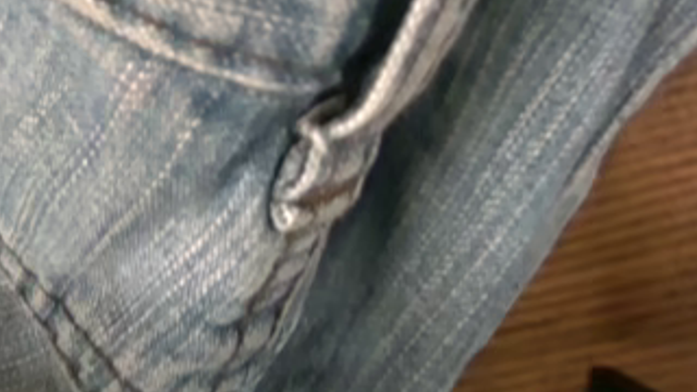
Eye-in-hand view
Q: please estimate depth for the surface at <299, 181>
Report lengths in cm.
A: 7.8 cm
Q: please estimate depth for the surface at <75, 51>
Report lengths in cm.
A: 7.5 cm
Q: please estimate depth for the surface at <467, 123>
Report lengths in cm.
A: 9.0 cm
Q: please estimate depth for the surface at <55, 288>
Report lengths in cm.
A: 8.5 cm
Q: please estimate depth for the surface at <190, 301>
Report lengths in cm.
A: 8.3 cm
Q: please estimate depth for the surface at <674, 79>
Report lengths in cm.
A: 11.0 cm
Q: For this image, determine the depth of the surface at <669, 105>. Report lengths in cm.
A: 11.1 cm
